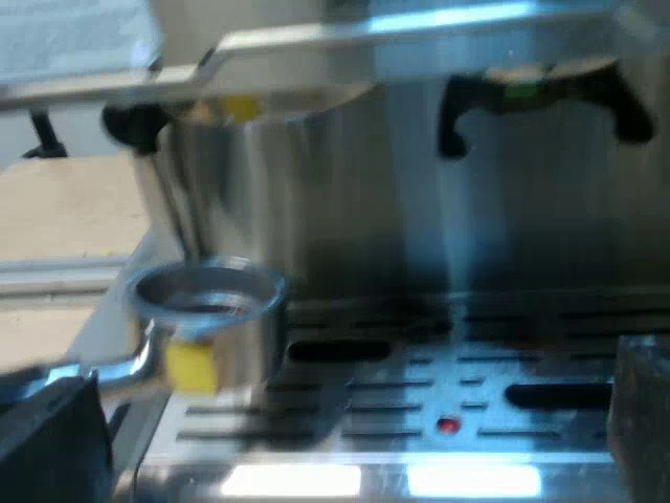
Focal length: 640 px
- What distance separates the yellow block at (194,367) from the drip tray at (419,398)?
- Roughly 117 mm.
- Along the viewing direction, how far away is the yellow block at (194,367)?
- About 274 mm.
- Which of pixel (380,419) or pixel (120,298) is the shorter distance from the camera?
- Pixel (380,419) is nearer.
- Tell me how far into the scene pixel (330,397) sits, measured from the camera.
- Somewhere near 333 mm.
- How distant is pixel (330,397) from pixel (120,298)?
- Close to 175 mm.
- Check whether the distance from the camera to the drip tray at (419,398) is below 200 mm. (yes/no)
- No.
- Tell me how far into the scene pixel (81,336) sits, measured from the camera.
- Looks like 397 mm.
